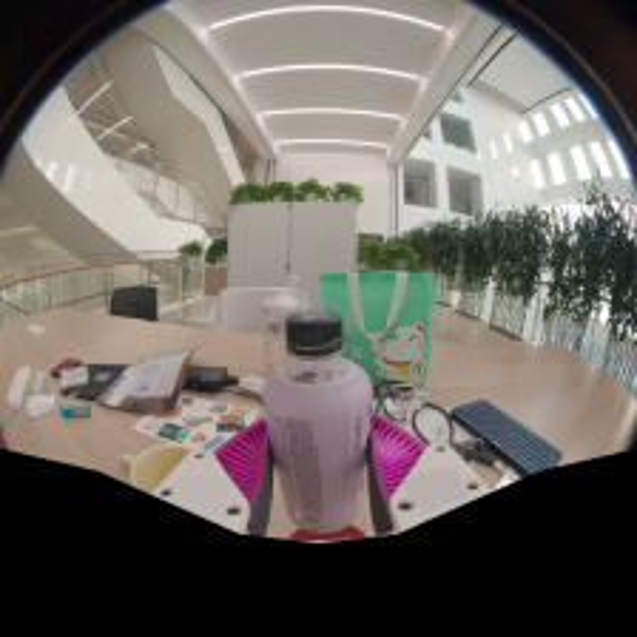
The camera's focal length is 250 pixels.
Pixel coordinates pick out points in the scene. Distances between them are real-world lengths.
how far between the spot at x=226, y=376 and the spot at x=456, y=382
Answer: 0.57 m
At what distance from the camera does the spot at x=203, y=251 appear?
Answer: 3.06 m
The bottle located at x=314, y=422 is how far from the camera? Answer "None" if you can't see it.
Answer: 0.10 m
